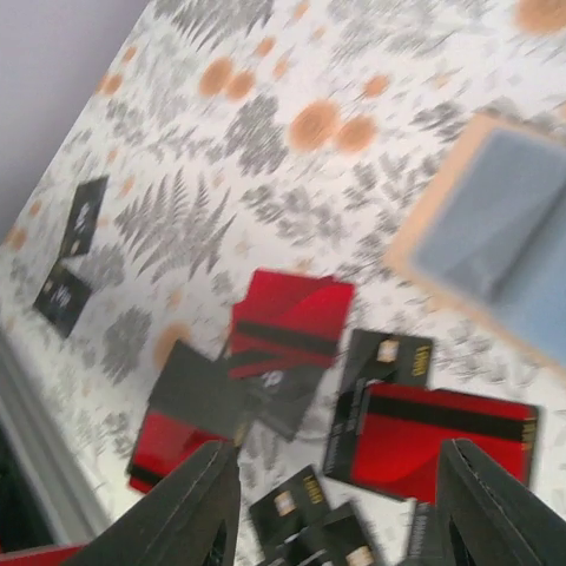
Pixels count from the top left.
**Which side of the black rectangular VIP card at [291, 509] is the red credit card at [416, 418] not on, right or left?
[A] right
[B] left**
[B]

**Turn the image upside down: which of the red credit card at [416, 418] or the black rectangular VIP card at [291, 509] would now appear lower?
[A] the red credit card
[B] the black rectangular VIP card**
[A]

**In a copy of this image mirrored left-to-right, is the black rectangular VIP card at [291, 509] to the right or left of the red credit card at [416, 418]?
[A] right
[B] left**
[A]

